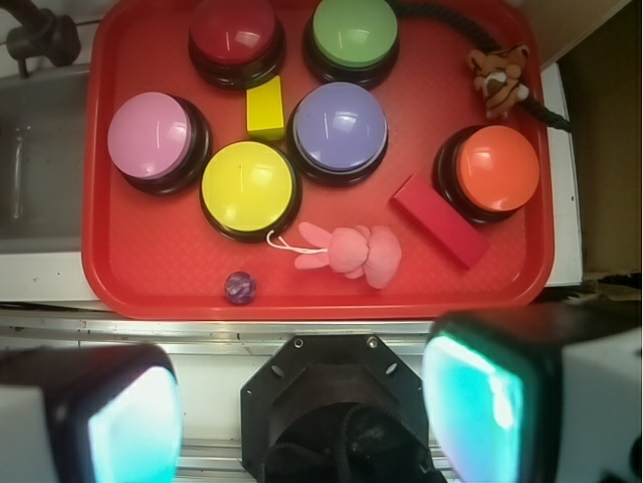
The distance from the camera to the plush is 25 cm.
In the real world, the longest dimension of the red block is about 9 cm.
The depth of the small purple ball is 27 cm.
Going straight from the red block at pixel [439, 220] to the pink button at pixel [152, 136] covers 24 cm.
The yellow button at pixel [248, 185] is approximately 8 cm in width.
